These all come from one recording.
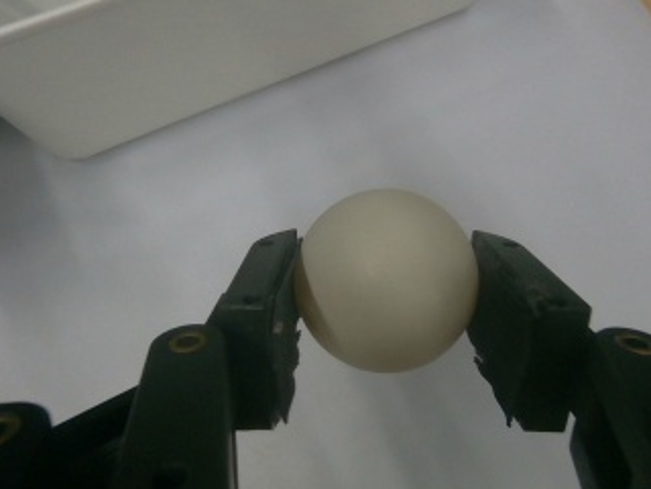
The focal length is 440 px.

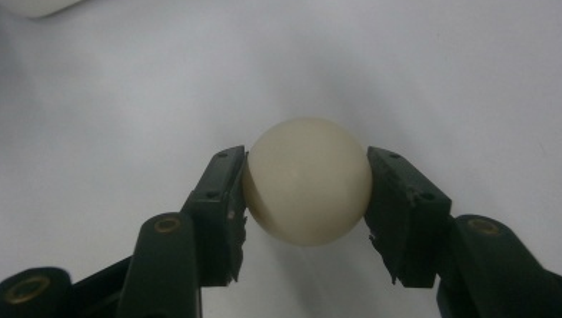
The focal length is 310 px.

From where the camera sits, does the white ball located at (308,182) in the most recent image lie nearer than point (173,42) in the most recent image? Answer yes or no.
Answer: Yes.
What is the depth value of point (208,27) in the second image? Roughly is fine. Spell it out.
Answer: One hundred eighty-five millimetres.
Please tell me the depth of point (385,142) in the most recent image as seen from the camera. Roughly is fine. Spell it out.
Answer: One hundred seventy-nine millimetres.
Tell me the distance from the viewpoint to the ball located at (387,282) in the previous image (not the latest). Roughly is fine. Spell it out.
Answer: Seventy-three millimetres.
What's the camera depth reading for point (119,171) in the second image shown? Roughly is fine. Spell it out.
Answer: One hundred sixty-five millimetres.
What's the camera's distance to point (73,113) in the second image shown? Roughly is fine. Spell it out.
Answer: One hundred sixty-nine millimetres.
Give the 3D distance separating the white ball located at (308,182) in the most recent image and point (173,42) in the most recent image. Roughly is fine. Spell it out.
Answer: One hundred forty-nine millimetres.
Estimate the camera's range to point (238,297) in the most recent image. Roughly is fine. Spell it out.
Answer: One hundred fifty-seven millimetres.
